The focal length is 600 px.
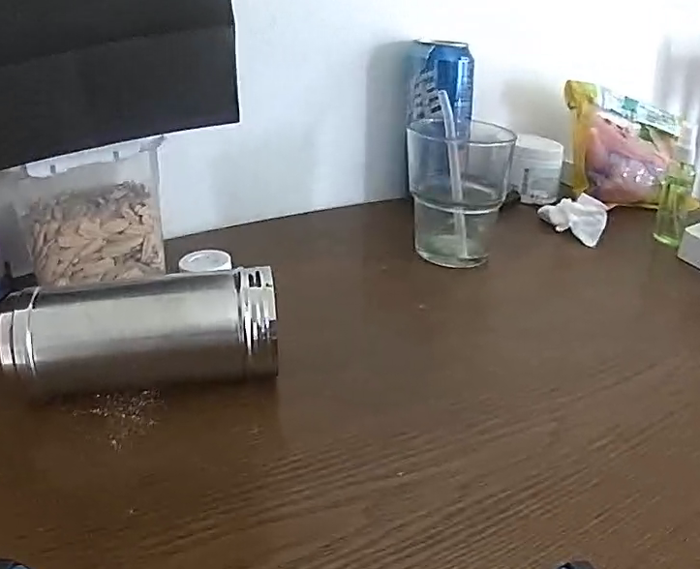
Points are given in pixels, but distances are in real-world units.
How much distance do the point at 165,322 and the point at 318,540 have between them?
0.14m

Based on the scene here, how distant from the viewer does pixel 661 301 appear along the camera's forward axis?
1.531 ft

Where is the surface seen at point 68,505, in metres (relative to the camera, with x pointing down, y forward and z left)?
(0.104, 0.251, 0.136)

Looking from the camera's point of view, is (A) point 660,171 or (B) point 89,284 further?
(A) point 660,171

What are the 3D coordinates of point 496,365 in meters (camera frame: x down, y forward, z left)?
(0.049, 0.370, -0.093)

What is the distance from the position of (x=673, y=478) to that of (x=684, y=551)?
0.169 feet

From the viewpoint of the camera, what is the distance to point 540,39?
652mm

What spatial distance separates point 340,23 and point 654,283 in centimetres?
37.6

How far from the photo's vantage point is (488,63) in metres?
0.64

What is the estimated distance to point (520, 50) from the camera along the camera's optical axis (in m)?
0.65

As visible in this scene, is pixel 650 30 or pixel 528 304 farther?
pixel 650 30

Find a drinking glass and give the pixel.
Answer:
(461,191)

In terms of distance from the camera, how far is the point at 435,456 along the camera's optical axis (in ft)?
0.96

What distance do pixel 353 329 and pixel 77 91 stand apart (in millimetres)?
240

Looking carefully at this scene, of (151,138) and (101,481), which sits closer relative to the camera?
(101,481)

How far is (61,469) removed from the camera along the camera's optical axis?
273mm

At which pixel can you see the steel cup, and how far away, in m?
(138, 343), 0.311 m

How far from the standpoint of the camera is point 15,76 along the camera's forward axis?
0.32 meters

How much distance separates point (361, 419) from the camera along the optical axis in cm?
31.9
